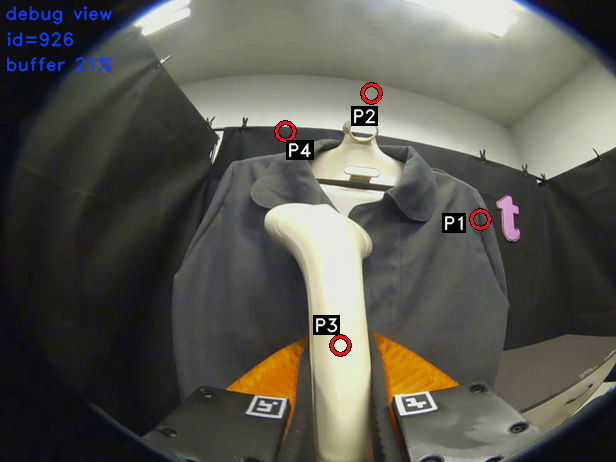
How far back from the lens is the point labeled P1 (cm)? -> Maybe 27.9 centimeters.
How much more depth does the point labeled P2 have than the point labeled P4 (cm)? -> The point labeled P2 sits 71.0 centimeters further back.
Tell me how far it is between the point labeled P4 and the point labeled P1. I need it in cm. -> Roughly 111.2 centimeters in a straight line.
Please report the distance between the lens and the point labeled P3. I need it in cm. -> Roughly 10.2 centimeters from the viewpoint.
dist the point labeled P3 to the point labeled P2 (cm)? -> That's roughly 244.8 centimeters.
